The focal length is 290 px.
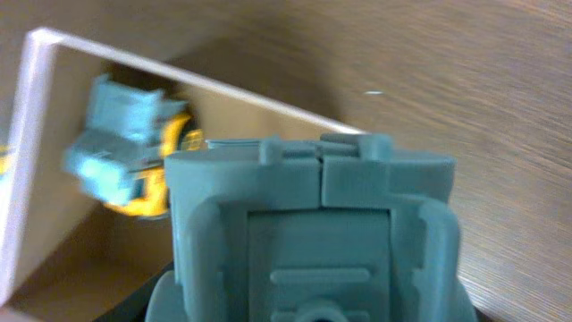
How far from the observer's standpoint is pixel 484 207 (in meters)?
0.227

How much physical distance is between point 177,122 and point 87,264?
16.2 centimetres

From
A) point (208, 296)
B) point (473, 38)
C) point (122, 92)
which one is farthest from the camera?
point (473, 38)

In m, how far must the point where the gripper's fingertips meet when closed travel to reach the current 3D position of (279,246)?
0.035

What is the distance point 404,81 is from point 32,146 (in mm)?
255

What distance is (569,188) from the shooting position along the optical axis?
0.711 ft

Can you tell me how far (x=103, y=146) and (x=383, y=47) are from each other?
0.215 meters

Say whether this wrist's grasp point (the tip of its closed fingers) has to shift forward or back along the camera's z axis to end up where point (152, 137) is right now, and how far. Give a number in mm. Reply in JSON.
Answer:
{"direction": "forward", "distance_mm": 100}

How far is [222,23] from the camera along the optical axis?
0.245m

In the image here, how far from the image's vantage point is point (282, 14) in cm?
23.7

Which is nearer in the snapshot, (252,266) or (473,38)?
(252,266)

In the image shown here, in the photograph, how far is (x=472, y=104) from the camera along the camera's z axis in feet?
0.726

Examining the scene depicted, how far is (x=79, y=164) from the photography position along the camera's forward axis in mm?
184

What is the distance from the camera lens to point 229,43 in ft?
0.805

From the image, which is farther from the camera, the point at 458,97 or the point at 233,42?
the point at 233,42

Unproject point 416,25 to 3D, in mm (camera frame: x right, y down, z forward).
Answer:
(103, -104, 222)

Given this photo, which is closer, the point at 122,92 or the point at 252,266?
the point at 252,266

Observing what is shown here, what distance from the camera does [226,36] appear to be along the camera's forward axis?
24.5cm

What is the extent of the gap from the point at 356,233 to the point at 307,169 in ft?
0.059

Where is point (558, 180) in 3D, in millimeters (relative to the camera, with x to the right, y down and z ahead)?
(208, 15, 217)

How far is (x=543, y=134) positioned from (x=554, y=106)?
0.021m

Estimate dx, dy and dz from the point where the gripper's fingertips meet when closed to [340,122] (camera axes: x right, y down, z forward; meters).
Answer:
(0.047, -0.065, 0.143)

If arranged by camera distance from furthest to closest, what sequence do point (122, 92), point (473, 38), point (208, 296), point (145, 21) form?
point (145, 21) → point (473, 38) → point (122, 92) → point (208, 296)

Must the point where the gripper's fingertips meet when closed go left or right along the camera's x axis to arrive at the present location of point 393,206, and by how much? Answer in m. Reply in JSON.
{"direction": "right", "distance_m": 0.024}

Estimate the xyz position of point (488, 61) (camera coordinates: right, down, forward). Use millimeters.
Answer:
(155, -74, 217)

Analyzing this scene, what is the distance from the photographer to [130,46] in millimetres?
259

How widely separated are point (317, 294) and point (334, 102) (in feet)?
0.627
